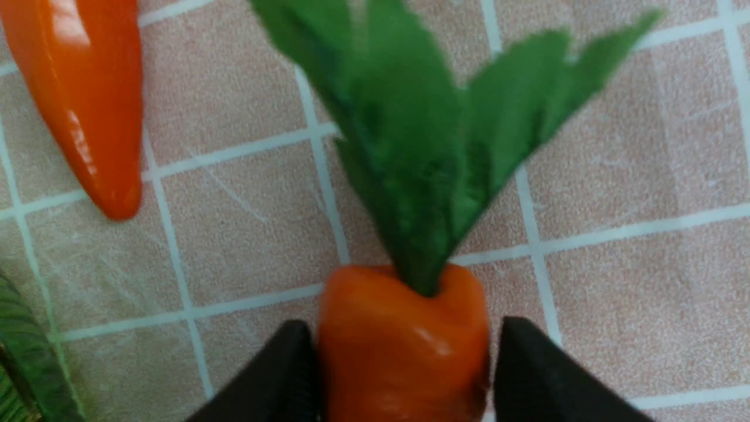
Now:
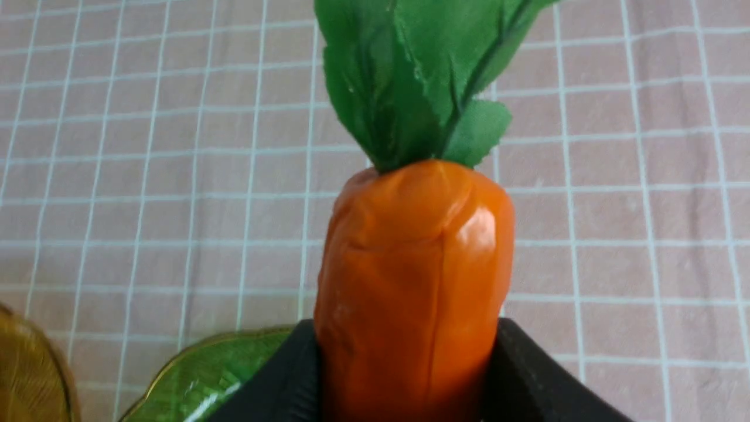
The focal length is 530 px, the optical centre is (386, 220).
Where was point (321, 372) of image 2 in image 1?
on the gripper
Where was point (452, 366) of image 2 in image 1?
moved
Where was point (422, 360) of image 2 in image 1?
moved
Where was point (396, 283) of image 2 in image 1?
moved
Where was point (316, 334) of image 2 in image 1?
on the gripper
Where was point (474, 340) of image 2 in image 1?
moved
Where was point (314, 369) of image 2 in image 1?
on the gripper
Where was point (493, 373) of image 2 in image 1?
on the gripper
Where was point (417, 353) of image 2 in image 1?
moved
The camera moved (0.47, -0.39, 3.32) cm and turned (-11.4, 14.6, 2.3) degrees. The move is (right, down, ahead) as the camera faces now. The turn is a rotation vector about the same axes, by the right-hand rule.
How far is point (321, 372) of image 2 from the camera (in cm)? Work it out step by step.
Match in image 1: it moves with the camera, so can't triangulate
Estimated depth: about 10.2 cm
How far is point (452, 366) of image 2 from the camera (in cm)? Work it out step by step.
Match in image 1: it moved, so can't triangulate
Estimated depth: about 9.2 cm
